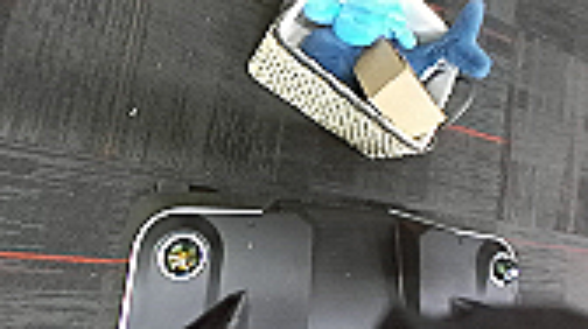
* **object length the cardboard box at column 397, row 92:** 0.213 m
